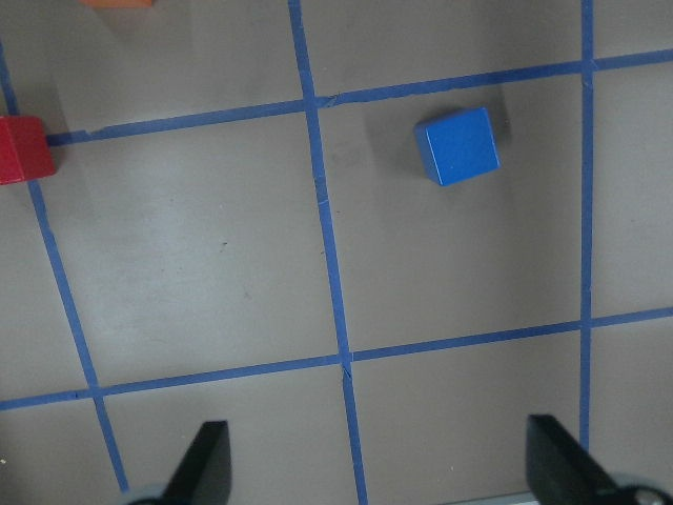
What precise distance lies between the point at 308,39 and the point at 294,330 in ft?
0.86

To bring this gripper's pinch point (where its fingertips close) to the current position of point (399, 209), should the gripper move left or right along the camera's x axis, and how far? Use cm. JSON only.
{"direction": "right", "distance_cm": 4.0}

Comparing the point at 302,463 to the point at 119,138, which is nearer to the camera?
the point at 119,138

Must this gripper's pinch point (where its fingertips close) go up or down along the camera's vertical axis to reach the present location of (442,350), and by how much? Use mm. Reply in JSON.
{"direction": "down", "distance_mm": 40}

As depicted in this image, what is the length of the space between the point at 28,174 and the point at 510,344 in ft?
1.48

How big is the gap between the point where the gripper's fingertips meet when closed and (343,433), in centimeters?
36.5

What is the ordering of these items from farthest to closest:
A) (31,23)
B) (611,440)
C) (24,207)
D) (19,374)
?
(611,440) > (19,374) > (24,207) > (31,23)

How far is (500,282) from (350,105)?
0.22 m

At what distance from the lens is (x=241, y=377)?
1.570ft

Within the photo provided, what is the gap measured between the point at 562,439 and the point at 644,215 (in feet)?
1.32

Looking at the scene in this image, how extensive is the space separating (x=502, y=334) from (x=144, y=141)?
1.232ft

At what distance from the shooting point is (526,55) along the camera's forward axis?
40.9 cm

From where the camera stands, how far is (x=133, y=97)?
0.41 meters

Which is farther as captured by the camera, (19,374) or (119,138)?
(19,374)

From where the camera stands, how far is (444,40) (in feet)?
1.32

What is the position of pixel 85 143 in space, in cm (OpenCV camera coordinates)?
(-21.9, -9.0, 41.4)

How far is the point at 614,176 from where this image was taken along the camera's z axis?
1.445 ft

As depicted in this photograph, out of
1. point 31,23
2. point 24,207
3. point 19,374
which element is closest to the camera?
point 31,23

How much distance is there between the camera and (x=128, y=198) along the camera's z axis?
1.402 feet

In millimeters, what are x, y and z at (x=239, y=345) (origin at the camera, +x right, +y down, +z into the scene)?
(-100, 93, 469)

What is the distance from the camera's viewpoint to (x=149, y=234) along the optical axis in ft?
1.43

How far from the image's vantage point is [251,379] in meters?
0.48

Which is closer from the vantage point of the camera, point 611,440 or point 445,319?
point 445,319

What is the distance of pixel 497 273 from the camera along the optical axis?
1.512 feet

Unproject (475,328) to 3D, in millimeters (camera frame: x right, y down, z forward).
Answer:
(130, 78, 475)

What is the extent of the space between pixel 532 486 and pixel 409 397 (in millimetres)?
359

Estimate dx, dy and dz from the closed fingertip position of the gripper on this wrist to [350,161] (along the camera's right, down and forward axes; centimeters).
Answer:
(-0.4, -13.7, 26.7)
